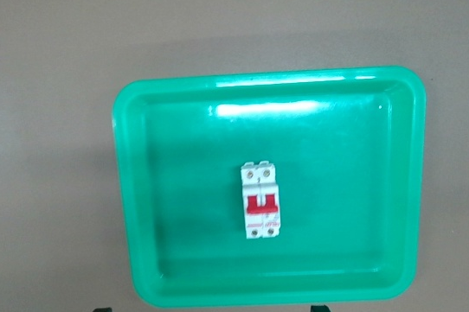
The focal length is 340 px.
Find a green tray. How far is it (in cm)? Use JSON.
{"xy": [170, 257], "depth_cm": 42.0}
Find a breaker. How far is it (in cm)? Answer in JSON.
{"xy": [261, 200], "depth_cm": 33.7}
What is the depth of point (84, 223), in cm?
41.2
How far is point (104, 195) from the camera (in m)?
0.405
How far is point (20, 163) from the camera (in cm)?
39.9
